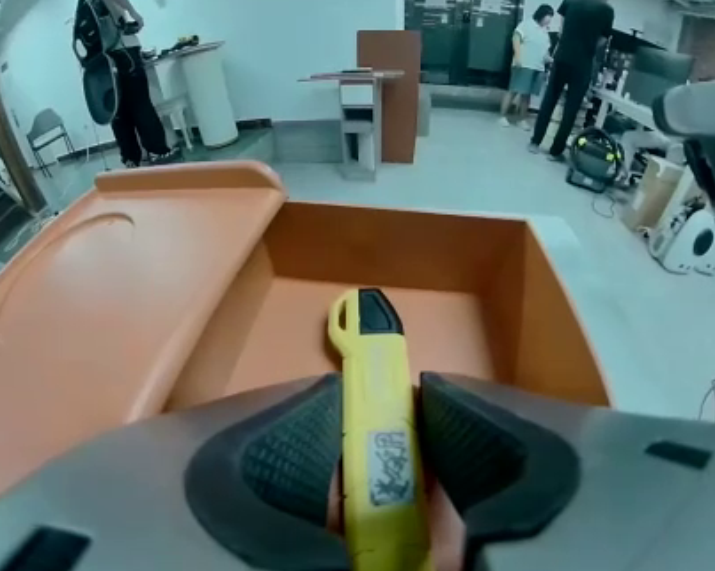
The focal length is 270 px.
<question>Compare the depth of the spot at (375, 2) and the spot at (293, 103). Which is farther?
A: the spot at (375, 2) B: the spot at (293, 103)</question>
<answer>B</answer>
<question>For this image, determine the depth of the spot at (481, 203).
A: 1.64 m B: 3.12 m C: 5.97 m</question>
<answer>A</answer>
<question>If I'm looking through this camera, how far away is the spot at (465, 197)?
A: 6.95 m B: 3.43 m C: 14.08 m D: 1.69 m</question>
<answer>D</answer>
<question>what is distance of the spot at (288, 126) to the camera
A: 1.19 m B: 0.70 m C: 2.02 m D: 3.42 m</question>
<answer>C</answer>
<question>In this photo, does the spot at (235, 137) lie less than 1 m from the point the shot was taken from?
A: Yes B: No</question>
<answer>B</answer>
